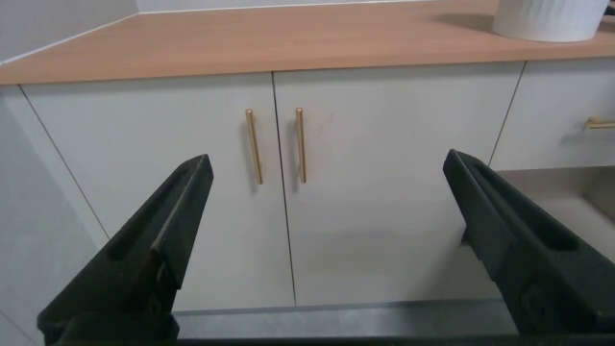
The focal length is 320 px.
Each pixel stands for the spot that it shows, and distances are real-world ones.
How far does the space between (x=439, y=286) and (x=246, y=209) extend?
1.947 feet

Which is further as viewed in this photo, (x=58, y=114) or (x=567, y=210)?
(x=567, y=210)

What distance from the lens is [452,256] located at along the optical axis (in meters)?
0.778

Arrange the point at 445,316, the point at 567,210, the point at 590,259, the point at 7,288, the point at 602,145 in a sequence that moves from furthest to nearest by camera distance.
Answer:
the point at 445,316 > the point at 567,210 > the point at 602,145 > the point at 7,288 > the point at 590,259

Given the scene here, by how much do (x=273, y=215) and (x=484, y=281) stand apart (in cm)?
63.5

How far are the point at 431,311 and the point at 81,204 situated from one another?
36.88 inches

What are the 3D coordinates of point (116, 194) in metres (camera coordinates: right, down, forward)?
(-0.366, 0.032, 0.593)

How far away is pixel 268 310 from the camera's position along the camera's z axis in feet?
2.998

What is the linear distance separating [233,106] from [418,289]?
0.705 meters

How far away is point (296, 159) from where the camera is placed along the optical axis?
571 millimetres

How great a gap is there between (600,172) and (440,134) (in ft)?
1.618

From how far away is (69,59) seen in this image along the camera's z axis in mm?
489

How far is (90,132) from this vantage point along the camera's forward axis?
51.1 centimetres

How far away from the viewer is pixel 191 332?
2.882 feet

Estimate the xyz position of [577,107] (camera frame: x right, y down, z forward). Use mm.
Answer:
(486, -127, 542)

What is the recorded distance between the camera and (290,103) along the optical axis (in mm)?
503

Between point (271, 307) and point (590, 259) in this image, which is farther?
point (271, 307)

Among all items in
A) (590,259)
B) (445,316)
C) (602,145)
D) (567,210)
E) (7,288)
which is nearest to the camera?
(590,259)

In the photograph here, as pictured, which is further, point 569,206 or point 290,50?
point 569,206

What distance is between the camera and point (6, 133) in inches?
18.83

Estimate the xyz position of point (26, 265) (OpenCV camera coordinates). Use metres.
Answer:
(-0.468, 0.147, 0.508)

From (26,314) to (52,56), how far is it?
1.425ft

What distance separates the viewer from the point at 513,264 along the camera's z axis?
0.084 meters
